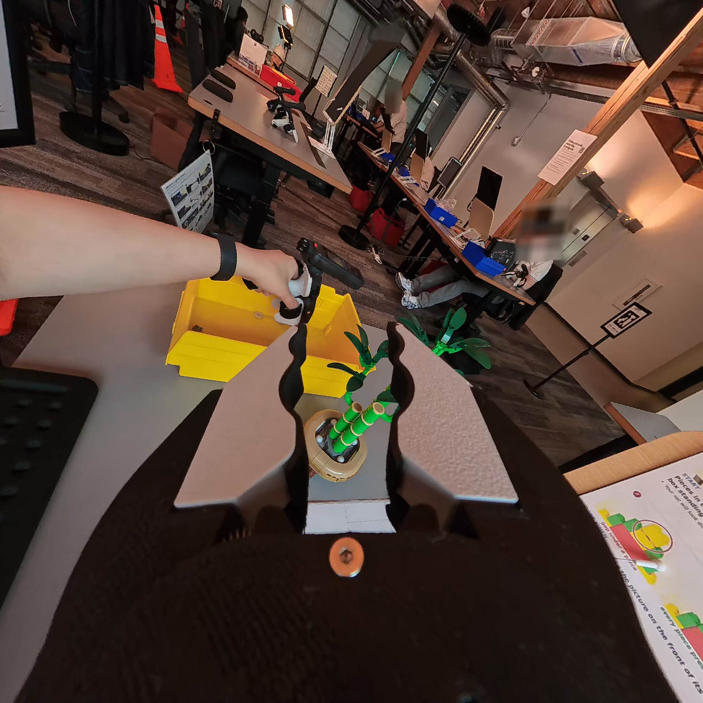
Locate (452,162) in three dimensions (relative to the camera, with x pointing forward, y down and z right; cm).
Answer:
(369.4, -236.9, 126.4)

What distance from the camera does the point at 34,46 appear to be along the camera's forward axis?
253.0 cm

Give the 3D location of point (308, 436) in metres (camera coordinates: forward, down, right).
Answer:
(0.391, 0.113, -0.057)

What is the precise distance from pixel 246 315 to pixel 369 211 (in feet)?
9.723

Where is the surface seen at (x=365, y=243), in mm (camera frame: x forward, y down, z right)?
(3290, -1203, 161)

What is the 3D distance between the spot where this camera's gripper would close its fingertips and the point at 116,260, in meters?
0.289

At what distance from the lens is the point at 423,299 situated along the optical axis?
8.995 feet

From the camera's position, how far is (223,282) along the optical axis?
532 mm

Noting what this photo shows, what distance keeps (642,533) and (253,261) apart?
0.561 metres

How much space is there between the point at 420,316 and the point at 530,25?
173.82 inches

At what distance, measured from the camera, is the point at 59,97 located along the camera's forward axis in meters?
2.239

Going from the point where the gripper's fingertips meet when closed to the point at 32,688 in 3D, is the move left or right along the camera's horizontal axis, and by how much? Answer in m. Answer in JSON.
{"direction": "left", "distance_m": 0.042}

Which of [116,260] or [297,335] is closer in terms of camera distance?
[297,335]

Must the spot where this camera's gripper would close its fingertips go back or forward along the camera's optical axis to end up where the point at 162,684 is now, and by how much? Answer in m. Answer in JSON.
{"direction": "back", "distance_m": 0.115}

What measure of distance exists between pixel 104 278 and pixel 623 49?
479.1cm

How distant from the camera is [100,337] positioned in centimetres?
39.6

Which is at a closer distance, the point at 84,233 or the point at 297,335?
the point at 297,335

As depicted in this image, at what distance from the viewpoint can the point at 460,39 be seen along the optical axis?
2319 mm

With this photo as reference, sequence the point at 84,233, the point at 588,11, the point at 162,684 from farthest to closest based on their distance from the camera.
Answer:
the point at 588,11
the point at 84,233
the point at 162,684

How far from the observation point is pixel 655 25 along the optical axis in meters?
2.112

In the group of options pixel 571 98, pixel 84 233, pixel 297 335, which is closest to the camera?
pixel 297 335

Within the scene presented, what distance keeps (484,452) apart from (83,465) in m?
0.388

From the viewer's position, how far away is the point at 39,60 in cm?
220.9

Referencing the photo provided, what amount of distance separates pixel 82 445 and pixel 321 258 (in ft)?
1.220

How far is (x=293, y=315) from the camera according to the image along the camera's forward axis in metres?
0.511

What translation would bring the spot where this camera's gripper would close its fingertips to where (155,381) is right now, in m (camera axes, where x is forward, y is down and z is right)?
(0.242, 0.053, -0.261)
